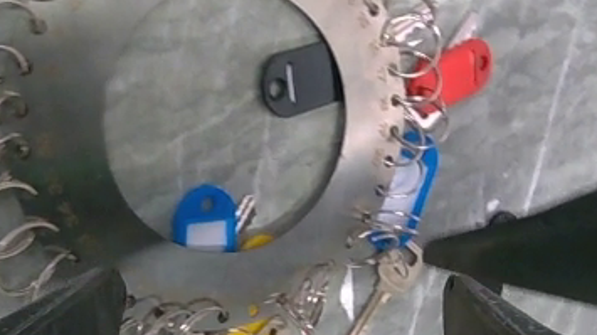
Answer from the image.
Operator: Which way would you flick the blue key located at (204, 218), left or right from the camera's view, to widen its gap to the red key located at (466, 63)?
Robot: left
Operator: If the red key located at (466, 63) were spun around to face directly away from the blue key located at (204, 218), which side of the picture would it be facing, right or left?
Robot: right
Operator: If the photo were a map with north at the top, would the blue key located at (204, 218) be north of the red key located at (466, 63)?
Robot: no
